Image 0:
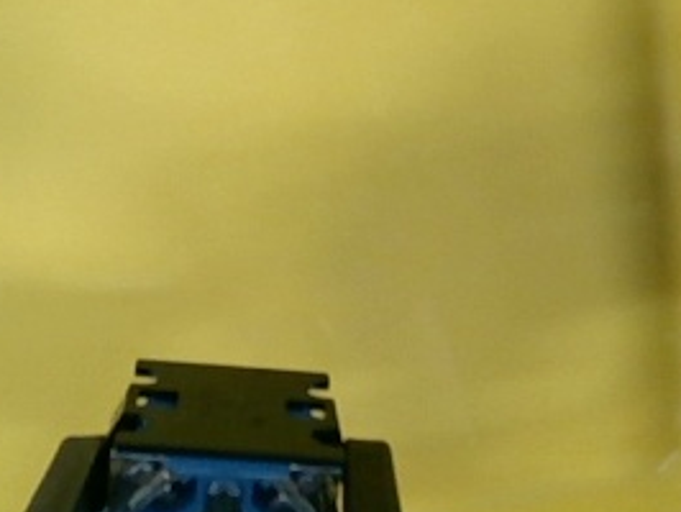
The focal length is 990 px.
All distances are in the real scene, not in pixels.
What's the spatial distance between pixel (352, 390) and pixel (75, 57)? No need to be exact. 10 cm
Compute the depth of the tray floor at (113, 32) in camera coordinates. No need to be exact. 18 cm
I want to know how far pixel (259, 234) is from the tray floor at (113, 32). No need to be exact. 5 cm
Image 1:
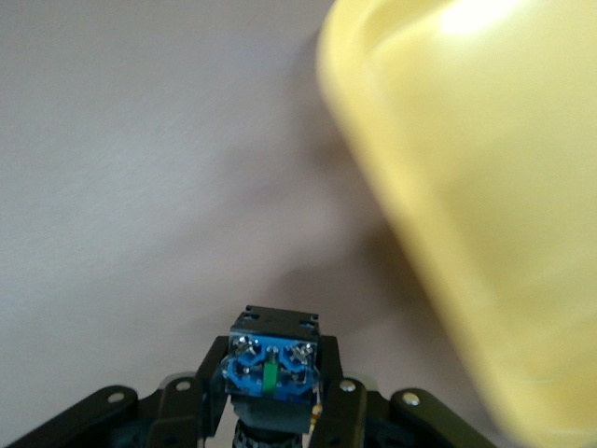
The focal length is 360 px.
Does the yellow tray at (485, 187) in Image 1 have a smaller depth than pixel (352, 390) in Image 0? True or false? True
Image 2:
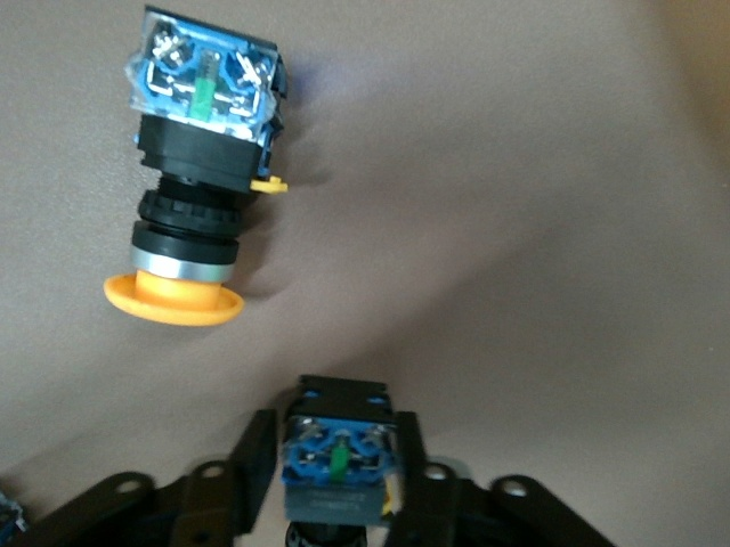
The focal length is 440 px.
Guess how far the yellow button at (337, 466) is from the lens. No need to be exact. 14 cm
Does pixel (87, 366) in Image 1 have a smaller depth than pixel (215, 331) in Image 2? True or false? False
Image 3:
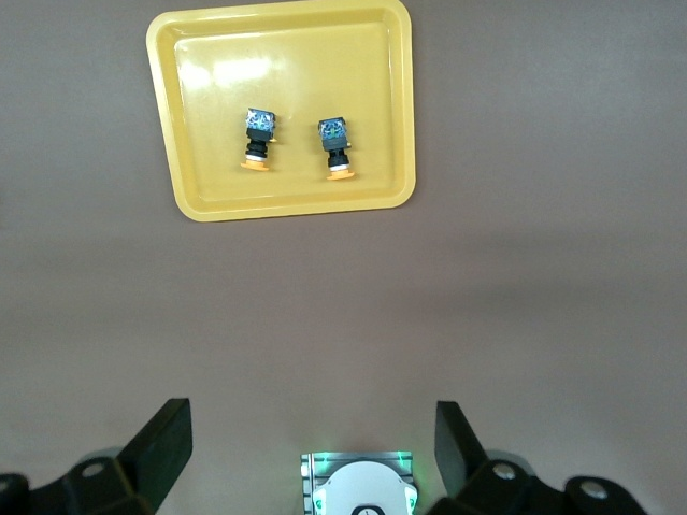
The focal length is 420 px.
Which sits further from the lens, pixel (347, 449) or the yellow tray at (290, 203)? Pixel (347, 449)
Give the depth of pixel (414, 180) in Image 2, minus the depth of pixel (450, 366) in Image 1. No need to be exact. -6 cm
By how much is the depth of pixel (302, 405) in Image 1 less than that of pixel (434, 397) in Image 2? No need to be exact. 4 cm
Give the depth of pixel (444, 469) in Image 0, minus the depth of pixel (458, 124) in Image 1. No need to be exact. 6 cm
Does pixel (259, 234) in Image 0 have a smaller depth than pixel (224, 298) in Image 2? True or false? False
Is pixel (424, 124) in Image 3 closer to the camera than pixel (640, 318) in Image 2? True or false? False
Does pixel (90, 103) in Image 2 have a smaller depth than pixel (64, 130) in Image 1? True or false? True
